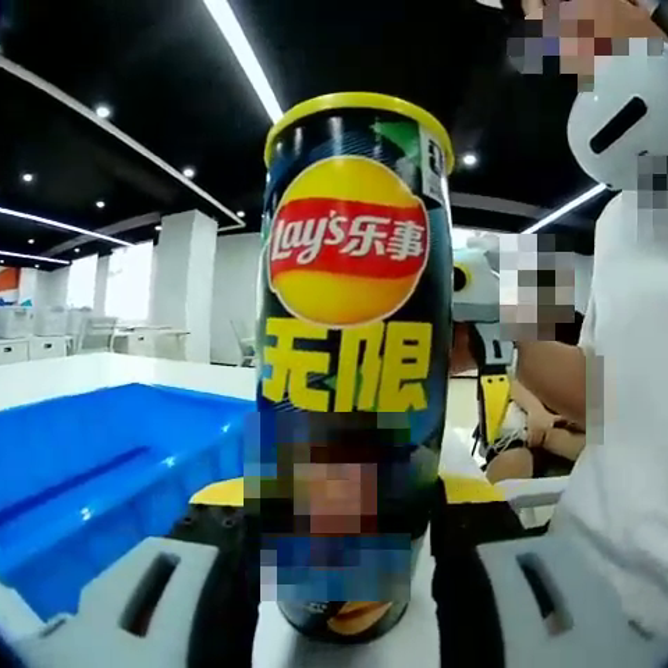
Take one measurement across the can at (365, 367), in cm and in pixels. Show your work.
True span ≈ 5.1 cm
Endpoints: (257, 367), (447, 368)
Span in pixels = √((447 - 257)² + (368 - 367)²) = 190 px
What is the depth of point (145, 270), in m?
4.309
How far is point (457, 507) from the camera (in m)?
0.076
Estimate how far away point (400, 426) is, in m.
0.071
